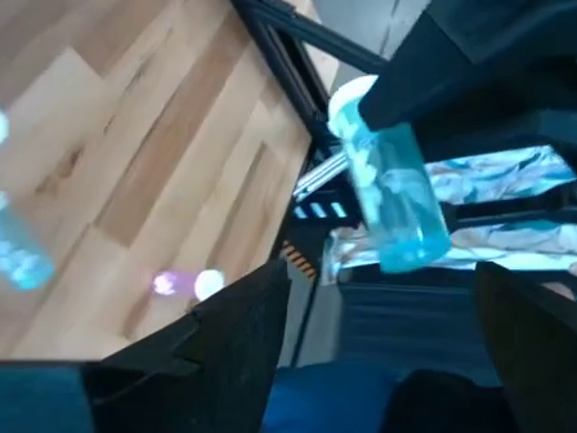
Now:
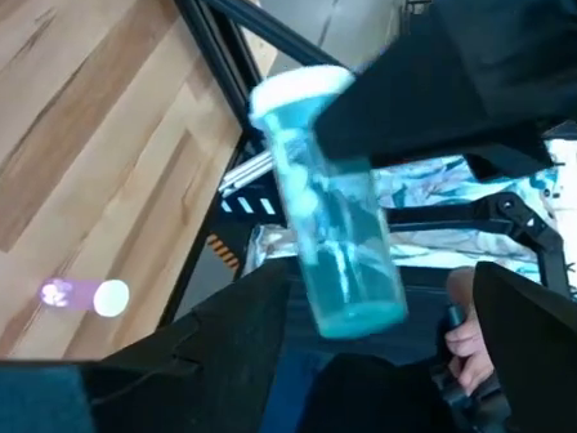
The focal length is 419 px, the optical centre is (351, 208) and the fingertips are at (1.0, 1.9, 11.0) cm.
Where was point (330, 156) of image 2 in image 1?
[379, 127]
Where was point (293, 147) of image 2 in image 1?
[360, 140]
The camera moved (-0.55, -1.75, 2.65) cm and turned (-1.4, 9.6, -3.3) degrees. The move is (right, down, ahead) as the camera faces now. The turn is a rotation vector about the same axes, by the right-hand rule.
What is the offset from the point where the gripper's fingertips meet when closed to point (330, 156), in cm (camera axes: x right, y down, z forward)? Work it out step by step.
Match in image 1: (379, 127)
Lens distortion: small
With the camera's turn undone = (379, 127) rotated by (1.4, -9.6, 3.3) degrees = (314, 116)
Parallax in y = 116 - 156 = -40 px
Pixels from centre = 116 - 208 = -92 px
Depth = (focal length * move down - pixels from centre * move ahead) / parallax = (419 * (-1.75) - (-92) * 2.65) / (-40) = (-733.25 - (-243.8)) / (-40) = -489.45 / (-40) = 12.2 cm
Right of the camera = (x - centre x) * depth / focal length = (330 - 351) * 12.2 / 419 = -0.6 cm
Down from the camera = (y - centre y) * depth / focal length = (156 - 208) * 12.2 / 419 = -1.5 cm
Offset = (right, down, depth) - fingertips = (-0.6, -1.5, 12.2) - (1.0, 1.9, 11.0) = (-1.6, -3.4, 1.2) cm
Between the fingers? no
